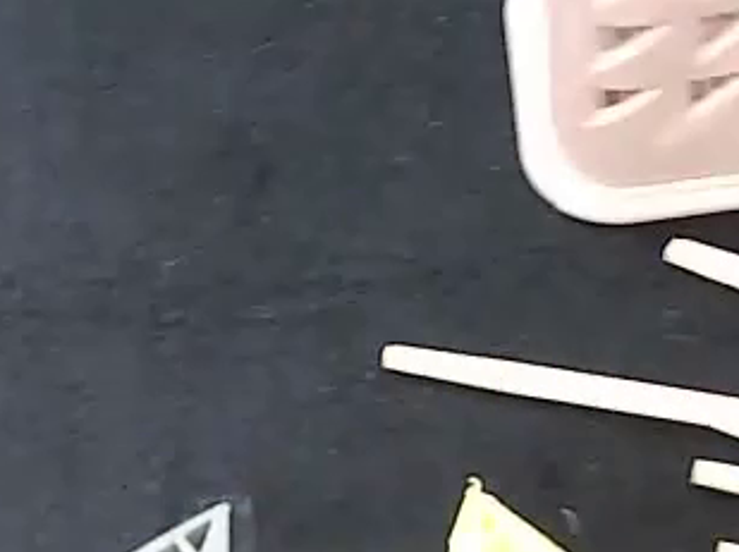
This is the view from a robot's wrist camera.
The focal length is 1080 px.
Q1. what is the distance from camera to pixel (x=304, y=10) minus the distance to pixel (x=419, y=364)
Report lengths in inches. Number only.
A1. 1.9

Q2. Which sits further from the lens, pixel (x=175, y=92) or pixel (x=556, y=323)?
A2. pixel (x=175, y=92)

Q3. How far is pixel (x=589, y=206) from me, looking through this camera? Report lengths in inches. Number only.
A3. 8.4

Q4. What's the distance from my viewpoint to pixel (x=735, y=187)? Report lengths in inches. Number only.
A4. 8.2

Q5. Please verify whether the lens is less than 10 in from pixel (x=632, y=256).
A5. yes

